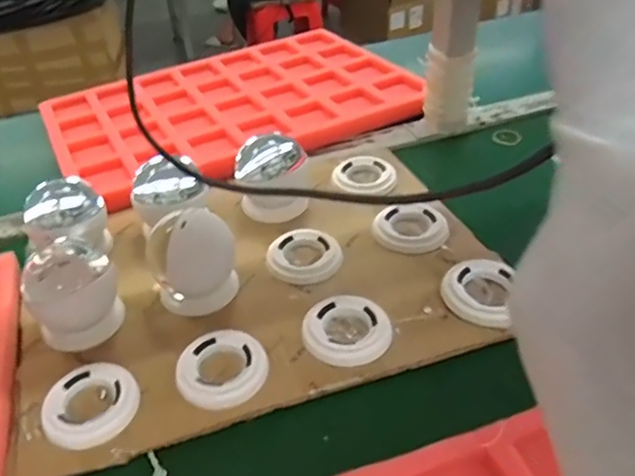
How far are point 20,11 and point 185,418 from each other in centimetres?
190.4

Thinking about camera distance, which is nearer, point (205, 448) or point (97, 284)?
point (205, 448)

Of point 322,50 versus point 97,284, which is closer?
point 97,284

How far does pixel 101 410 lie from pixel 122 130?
0.43 metres

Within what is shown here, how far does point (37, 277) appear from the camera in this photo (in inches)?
17.35

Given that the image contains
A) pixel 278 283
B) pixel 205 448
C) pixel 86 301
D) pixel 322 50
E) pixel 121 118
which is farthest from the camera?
pixel 322 50

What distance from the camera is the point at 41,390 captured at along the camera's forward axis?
0.43 m

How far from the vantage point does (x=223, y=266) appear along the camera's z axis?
0.49 metres

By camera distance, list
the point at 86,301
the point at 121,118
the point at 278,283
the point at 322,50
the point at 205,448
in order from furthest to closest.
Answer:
the point at 322,50 → the point at 121,118 → the point at 278,283 → the point at 86,301 → the point at 205,448

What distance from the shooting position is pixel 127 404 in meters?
0.42

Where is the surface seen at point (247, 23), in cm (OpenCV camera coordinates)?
(-31.2, -93.9, 246.9)

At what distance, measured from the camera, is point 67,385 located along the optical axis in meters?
0.43

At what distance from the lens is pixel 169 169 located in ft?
1.86

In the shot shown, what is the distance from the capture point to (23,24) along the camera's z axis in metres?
1.88

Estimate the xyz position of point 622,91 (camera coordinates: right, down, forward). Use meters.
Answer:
(0.041, -0.020, 0.083)

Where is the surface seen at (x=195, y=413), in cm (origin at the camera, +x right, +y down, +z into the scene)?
(-9.3, 13.2, 42.7)

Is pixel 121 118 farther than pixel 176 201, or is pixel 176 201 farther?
pixel 121 118

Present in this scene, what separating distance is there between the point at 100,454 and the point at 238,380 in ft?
0.36

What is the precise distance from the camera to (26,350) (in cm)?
47.1

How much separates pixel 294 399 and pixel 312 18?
2162 millimetres

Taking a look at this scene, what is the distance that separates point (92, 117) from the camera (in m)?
0.78

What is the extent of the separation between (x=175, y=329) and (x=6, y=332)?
14.6 cm

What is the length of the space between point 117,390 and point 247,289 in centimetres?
14.9
